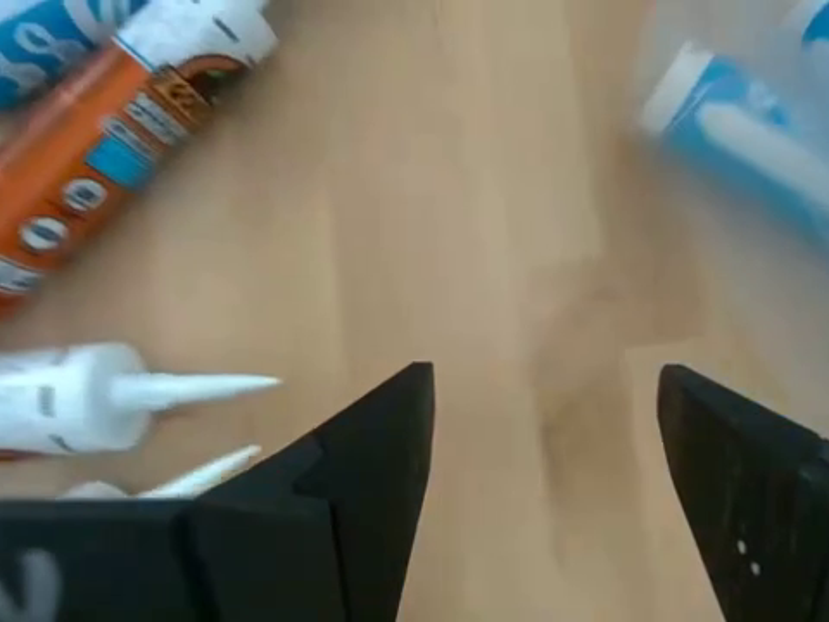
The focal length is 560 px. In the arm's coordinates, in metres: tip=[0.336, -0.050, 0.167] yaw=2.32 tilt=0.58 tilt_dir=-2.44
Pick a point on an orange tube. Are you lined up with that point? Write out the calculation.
Orange tube: pixel (54, 182)
Spot straight below the gripper: (506, 427)
Gap right in the picture ≈ -0.213 m
Gap up in the picture ≈ 0.108 m
Picture right, in the arm's axes = (cos(yaw), sin(yaw)) = (cos(2.32), sin(2.32)) = (-0.681, 0.732)
Picture up, in the arm's axes = (-sin(yaw), cos(yaw)) = (-0.732, -0.681)
Move = gap right * picture right + gap up * picture up = -0.213 * (-0.681, 0.732) + 0.108 * (-0.732, -0.681) = (0.066, -0.229) m
Target = tip + move = (0.336, -0.050) + (0.066, -0.229) = (0.402, -0.279) m
Distance to move = sqrt(0.066^2 + (-0.229)^2) = 0.238 m
Lined up (within 0.02 m)? 0.238 >= 0.02, so no
